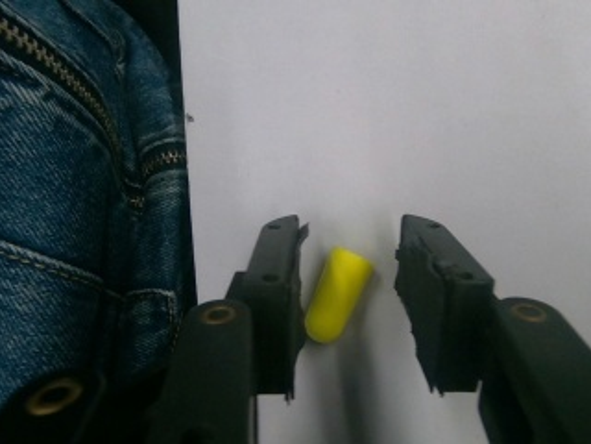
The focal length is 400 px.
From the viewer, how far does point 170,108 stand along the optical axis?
172 mm

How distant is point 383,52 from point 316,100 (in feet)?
0.09

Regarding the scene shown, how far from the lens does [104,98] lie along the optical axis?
140mm

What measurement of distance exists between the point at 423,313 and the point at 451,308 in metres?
0.01

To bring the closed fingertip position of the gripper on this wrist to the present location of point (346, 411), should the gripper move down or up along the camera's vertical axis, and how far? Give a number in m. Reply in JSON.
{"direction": "down", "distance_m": 0.044}

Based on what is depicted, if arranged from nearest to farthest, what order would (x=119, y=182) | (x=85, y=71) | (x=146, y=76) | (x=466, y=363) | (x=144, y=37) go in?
(x=466, y=363)
(x=85, y=71)
(x=119, y=182)
(x=146, y=76)
(x=144, y=37)

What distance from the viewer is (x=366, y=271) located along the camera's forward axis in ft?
0.34

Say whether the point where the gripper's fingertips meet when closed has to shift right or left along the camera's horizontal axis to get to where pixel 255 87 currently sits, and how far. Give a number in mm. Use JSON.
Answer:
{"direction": "left", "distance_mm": 27}

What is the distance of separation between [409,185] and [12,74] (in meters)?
0.11

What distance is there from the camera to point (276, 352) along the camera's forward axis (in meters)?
0.07

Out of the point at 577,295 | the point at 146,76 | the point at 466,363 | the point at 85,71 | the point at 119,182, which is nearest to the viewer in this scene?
the point at 466,363

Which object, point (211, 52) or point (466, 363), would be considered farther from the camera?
point (211, 52)

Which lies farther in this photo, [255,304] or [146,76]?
[146,76]

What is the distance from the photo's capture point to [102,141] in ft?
0.42

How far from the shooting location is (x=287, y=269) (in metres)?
0.07

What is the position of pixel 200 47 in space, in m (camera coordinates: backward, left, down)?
(-0.133, 0.031, -0.057)

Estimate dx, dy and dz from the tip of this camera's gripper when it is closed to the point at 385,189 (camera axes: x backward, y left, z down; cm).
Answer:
(-0.4, -1.1, -1.6)

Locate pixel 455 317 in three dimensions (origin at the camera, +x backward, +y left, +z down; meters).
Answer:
(-0.067, -0.027, 0.016)

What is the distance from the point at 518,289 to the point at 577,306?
0.051ft

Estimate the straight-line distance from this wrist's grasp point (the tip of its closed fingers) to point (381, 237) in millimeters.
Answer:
10

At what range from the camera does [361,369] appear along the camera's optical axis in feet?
0.35

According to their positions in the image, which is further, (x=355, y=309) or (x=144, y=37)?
(x=144, y=37)

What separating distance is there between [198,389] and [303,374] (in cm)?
6.3

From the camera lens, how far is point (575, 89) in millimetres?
113

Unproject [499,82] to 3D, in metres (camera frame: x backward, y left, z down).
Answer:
(-0.117, -0.061, -0.042)

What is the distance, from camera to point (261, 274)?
2.87 inches
